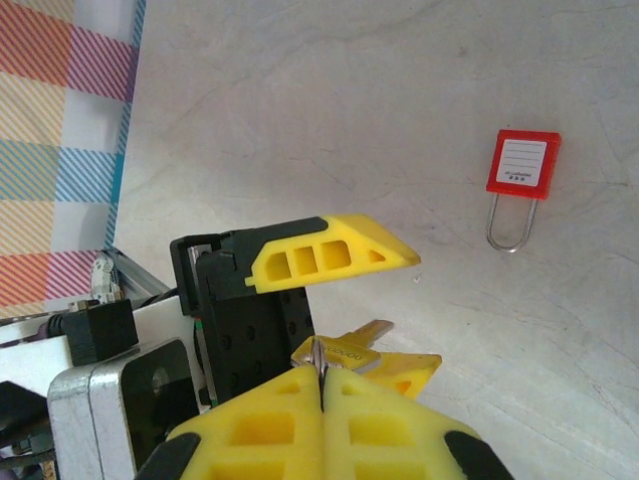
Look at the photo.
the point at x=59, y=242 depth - 64 centimeters
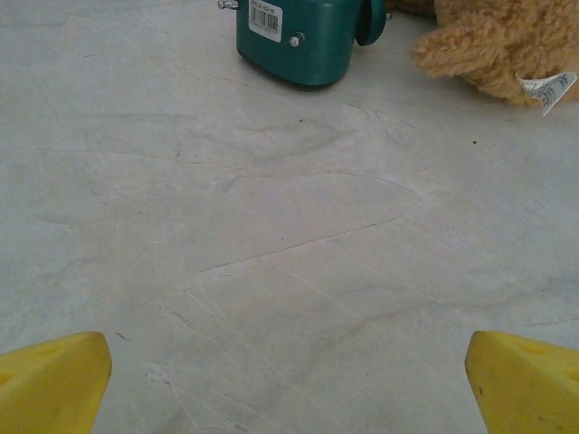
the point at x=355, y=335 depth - 14 centimeters
